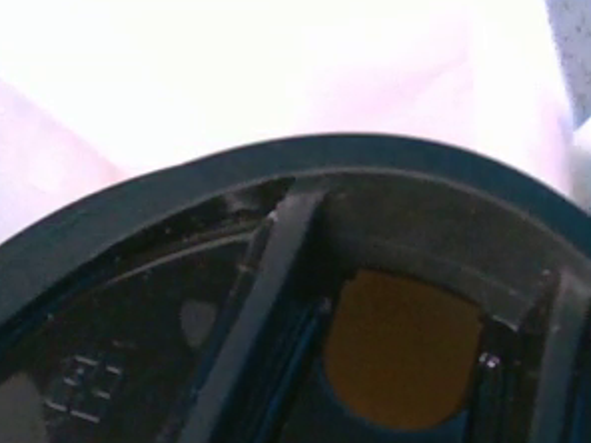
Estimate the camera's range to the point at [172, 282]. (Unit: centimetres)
about 7.6 centimetres
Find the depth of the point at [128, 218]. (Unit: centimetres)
about 7.7 centimetres
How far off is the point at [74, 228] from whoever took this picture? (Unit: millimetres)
about 77 millimetres
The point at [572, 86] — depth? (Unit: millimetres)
about 392 millimetres
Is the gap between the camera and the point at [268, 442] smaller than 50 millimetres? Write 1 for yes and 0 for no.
0
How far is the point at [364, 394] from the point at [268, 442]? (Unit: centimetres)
about 1.0 centimetres
